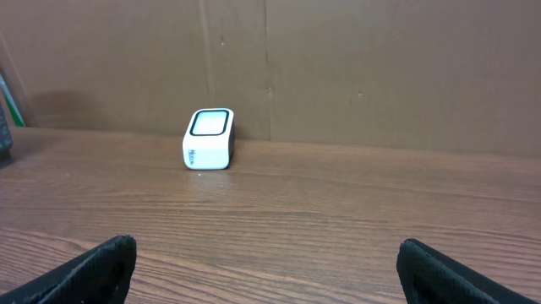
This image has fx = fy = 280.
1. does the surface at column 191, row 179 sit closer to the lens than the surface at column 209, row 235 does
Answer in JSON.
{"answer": false}
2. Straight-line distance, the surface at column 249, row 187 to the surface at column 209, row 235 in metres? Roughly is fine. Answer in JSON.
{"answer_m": 0.13}
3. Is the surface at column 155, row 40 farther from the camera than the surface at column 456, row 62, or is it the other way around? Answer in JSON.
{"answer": "surface at column 155, row 40"}
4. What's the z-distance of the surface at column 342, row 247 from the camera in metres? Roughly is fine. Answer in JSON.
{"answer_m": 0.34}
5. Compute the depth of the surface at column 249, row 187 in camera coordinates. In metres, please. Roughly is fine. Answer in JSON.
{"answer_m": 0.48}
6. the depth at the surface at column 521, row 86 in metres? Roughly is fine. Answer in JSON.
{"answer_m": 0.49}
